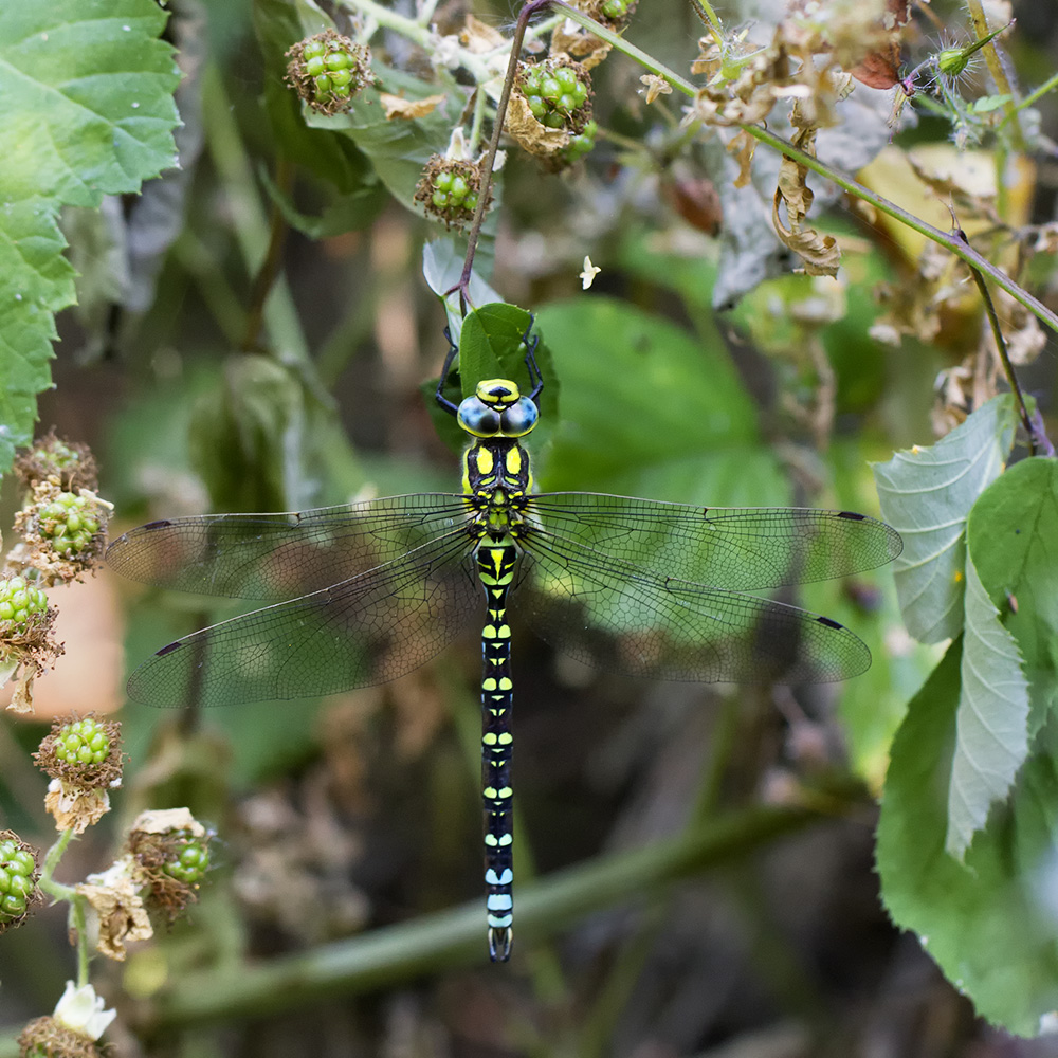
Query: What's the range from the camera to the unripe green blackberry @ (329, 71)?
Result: The camera is 183 mm from the unripe green blackberry @ (329, 71).
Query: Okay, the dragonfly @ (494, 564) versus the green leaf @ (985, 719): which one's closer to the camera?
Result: It's the green leaf.
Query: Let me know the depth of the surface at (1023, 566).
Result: Close to 187 mm.
